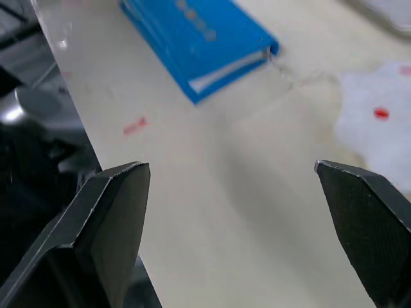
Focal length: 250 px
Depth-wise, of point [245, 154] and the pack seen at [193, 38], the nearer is point [245, 154].
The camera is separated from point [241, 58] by 19.3 centimeters.
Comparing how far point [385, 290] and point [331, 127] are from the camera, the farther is point [331, 127].
